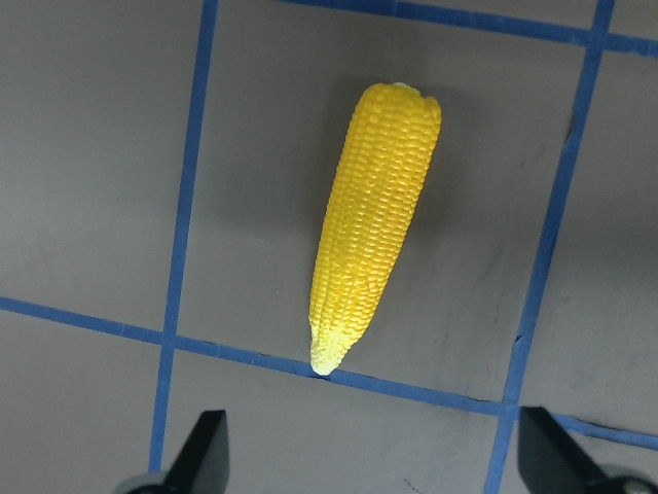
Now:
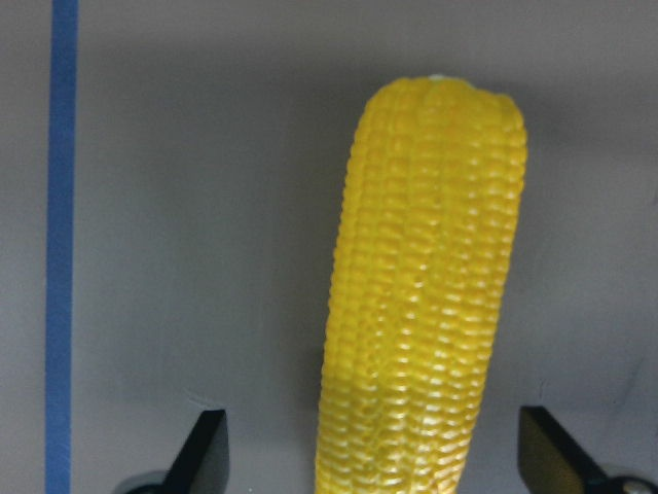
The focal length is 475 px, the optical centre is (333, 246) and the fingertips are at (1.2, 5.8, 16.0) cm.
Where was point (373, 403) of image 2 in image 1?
[343, 239]
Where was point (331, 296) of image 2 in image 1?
[332, 190]
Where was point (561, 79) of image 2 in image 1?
[479, 89]
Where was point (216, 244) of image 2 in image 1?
[276, 157]
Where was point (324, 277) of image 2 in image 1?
[330, 181]
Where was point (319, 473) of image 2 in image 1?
[314, 275]
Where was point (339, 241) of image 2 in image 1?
[339, 162]
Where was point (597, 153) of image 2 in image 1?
[493, 134]
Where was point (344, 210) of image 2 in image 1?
[344, 146]
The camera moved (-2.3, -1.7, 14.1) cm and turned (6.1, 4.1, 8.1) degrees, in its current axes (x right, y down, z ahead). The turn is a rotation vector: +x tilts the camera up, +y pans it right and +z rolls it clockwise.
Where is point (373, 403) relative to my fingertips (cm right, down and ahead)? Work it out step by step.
Match in image 1: (343, 239)
Lens distortion: small
Corrected for the turn = (343, 239) rotated by (-6.1, -4.1, -8.1) degrees = (312, 291)
Shift in y = 291 − 403 = -112 px
Pixels from centre = 291 − 246 = 45 px
Depth = (focal length × move down − pixels from centre × move ahead) ÷ shift = (475 × (-1.7) − 45 × 14.1) ÷ (-112) = (-807.5 − 634.5) ÷ (-112) = -1442 ÷ (-112) = 12.9 cm
Right of the camera = (x − centre x) × depth ÷ focal length = (373 − 333) × 12.9 ÷ 475 = 1.1 cm
Down from the camera = (y − centre y) × depth ÷ focal length = (403 − 246) × 12.9 ÷ 475 = 4.3 cm
From the fingertips = (right, down, depth) − fingertips = (1.1, 4.3, 12.9) − (1.2, 5.8, 16.0) = (-0.1, -1.5, -3.1) cm
Is that point where the fingertips would close? no
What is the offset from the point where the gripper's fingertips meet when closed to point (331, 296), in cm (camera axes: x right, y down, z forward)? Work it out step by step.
Match in image 1: (332, 190)
Lens distortion: small
Corrected for the turn = (332, 190) rotated by (-6.1, -4.1, -8.1) degrees = (294, 244)
Shift in y = 244 − 296 = -52 px
Pixels from centre = 244 − 246 = -2 px
Depth = (focal length × move down − pixels from centre × move ahead) ÷ shift = (475 × (-1.7) − (-2) × 14.1) ÷ (-52) = (-807.5 − (-28.2)) ÷ (-52) = -779.3 ÷ (-52) = 15.0 cm
Right of the camera = (x − centre x) × depth ÷ focal length = (331 − 333) × 15.0 ÷ 475 = -0.1 cm
Down from the camera = (y − centre y) × depth ÷ focal length = (296 − 246) × 15.0 ÷ 475 = 1.6 cm
From the fingertips = (right, down, depth) − fingertips = (-0.1, 1.6, 15.0) − (1.2, 5.8, 16.0) = (-1.3, -4.2, -1.0) cm
Is that point where the fingertips would close? no
